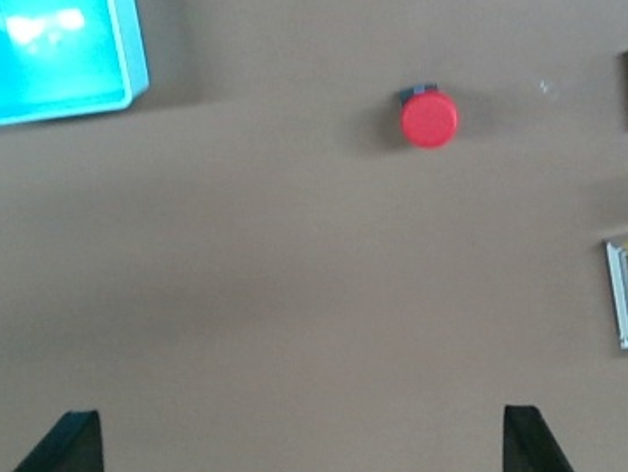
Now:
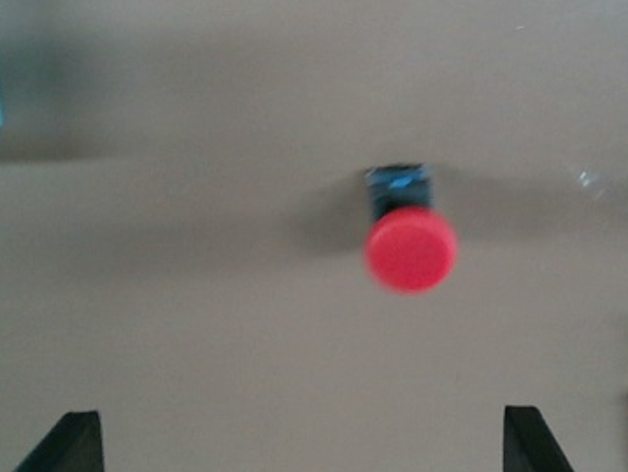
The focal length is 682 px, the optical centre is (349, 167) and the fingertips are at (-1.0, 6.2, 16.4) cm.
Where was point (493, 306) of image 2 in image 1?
[492, 184]
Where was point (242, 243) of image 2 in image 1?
[318, 147]
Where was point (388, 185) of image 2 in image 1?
[411, 91]
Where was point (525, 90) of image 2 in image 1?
[496, 28]
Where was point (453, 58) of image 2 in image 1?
[446, 10]
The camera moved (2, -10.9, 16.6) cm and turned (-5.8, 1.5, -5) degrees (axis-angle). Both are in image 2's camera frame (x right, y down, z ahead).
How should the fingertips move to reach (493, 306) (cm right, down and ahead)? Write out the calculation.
Same point in image 1: (492, 184)
Lens distortion: small
With the camera's turn undone = (492, 184) rotated by (5.8, -1.5, 5) degrees = (475, 127)
Shift in y = 127 - 306 = -179 px
Pixels from centre = 127 - 167 = -40 px
Depth = (focal length · move down - pixels from centre · move ahead) / shift = (682 · (-10.9) - (-40) · 16.6) / (-179) = (-7433.8 - (-664)) / (-179) = -6769.8 / (-179) = 37.8 cm
Right of the camera = (x - centre x) · depth / focal length = (493 - 349) · 37.8 / 682 = 8.0 cm
Down from the camera = (y - centre y) · depth / focal length = (306 - 167) · 37.8 / 682 = 7.7 cm
Offset = (right, down, depth) - fingertips = (8.0, 7.7, 37.8) - (-1.0, 6.2, 16.4) = (9.0, 1.5, 21.4) cm
Between the fingers? no
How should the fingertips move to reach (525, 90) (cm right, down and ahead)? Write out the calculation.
Same point in image 1: (496, 28)
Lens distortion: small
With the camera's turn undone = (496, 28) rotated by (5.8, -1.5, 5) degrees = (496, -32)
Shift in y = -32 - 90 = -122 px
Pixels from centre = -32 - 167 = -199 px
Depth = (focal length · move down - pixels from centre · move ahead) / shift = (682 · (-10.9) - (-199) · 16.6) / (-122) = (-7433.8 - (-3303.4)) / (-122) = -4130.4 / (-122) = 33.9 cm
Right of the camera = (x - centre x) · depth / focal length = (525 - 349) · 33.9 / 682 = 8.7 cm
Down from the camera = (y - centre y) · depth / focal length = (90 - 167) · 33.9 / 682 = -3.8 cm
Offset = (right, down, depth) - fingertips = (8.7, -3.8, 33.9) - (-1.0, 6.2, 16.4) = (9.7, -10.0, 17.5) cm
Between the fingers? no
